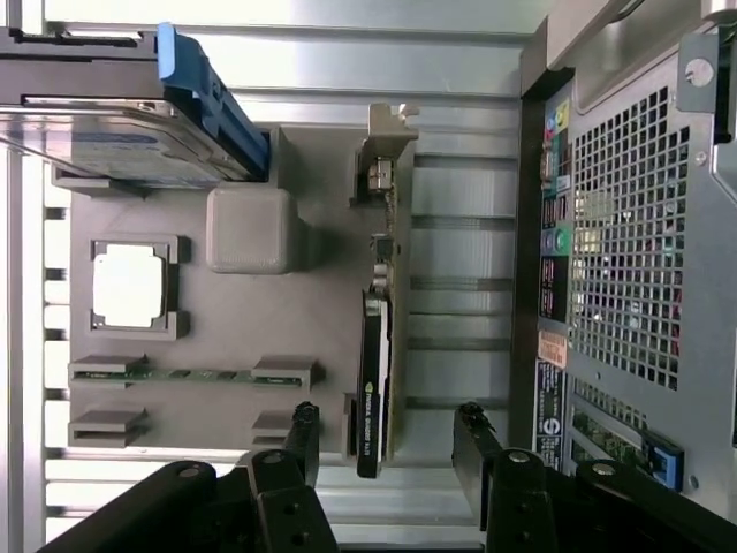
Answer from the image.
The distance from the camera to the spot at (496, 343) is 30 centimetres.
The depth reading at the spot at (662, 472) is 16 centimetres.
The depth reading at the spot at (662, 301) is 16 centimetres.
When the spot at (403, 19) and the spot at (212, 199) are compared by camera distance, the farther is the spot at (403, 19).
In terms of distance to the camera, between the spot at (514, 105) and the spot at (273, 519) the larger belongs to the spot at (514, 105).
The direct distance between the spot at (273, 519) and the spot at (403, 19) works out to 30 centimetres.
